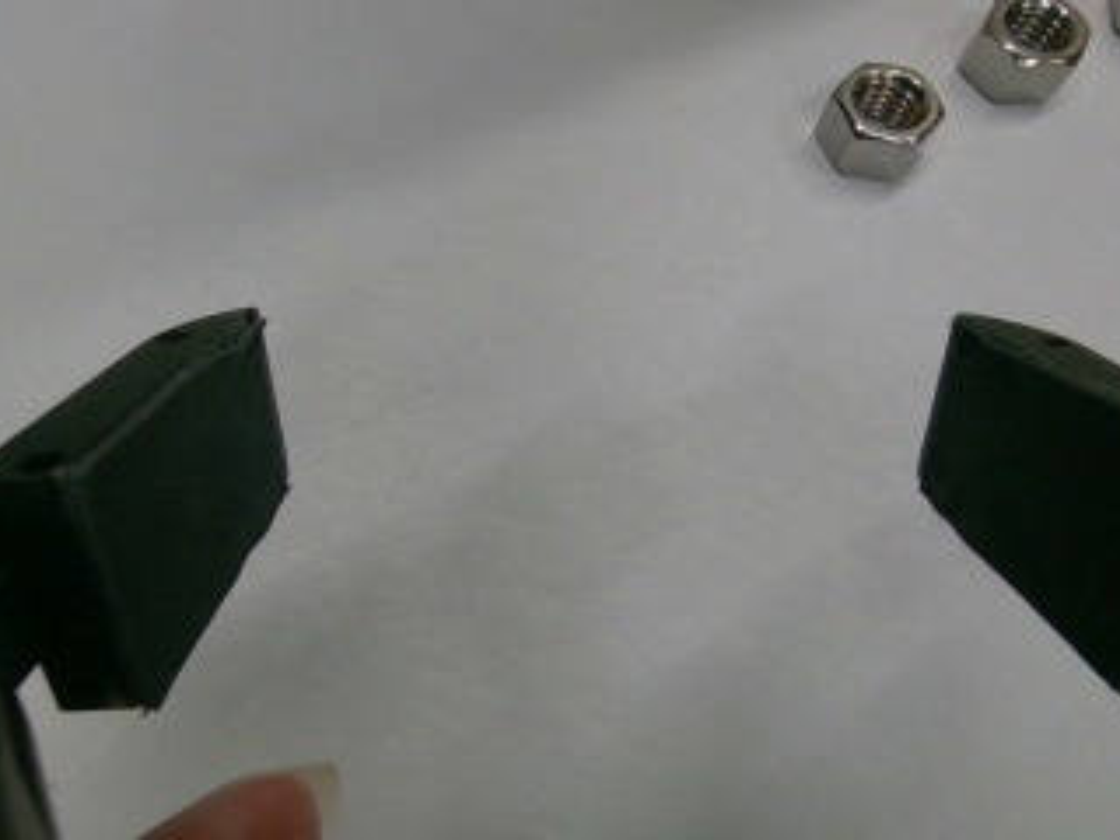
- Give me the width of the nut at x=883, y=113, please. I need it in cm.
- 2.1 cm
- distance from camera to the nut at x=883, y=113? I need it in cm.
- 16.0 cm
